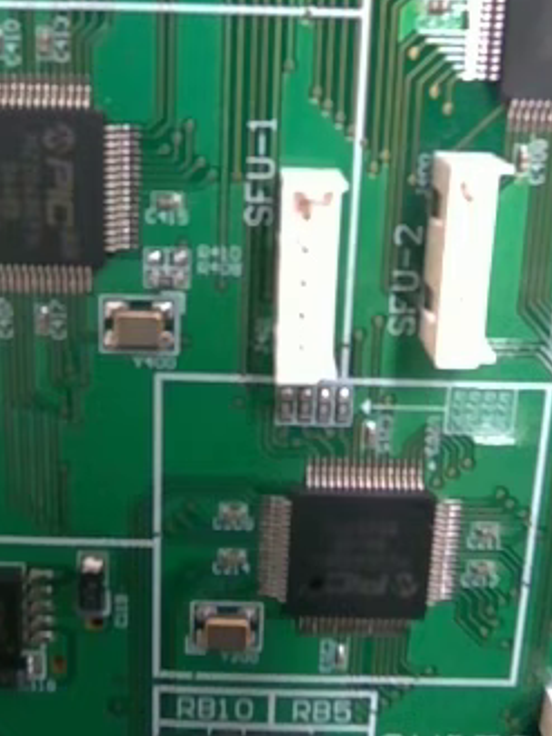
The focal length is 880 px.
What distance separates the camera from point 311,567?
63 millimetres

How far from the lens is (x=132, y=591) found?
6.5 cm

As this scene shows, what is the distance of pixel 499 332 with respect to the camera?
0.06 meters

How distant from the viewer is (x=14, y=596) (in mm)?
64

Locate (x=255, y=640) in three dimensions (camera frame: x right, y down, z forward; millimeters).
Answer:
(-2, 19, 66)

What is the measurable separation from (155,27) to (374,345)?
25 mm

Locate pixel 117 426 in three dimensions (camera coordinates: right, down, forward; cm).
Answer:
(-1.1, 0.4, 6.0)

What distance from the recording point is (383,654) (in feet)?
0.22

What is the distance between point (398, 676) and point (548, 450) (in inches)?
0.80

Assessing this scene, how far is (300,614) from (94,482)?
0.02m

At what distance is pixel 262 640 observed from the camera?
67mm

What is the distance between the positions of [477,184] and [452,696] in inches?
1.54

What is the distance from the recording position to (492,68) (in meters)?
0.05

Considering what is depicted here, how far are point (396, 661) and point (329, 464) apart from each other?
0.02 metres

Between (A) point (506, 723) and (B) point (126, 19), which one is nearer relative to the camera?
(B) point (126, 19)

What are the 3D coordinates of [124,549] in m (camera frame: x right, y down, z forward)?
(-0.011, 0.012, 0.063)

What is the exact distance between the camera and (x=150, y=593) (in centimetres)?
6.5

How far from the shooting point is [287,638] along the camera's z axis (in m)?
0.07
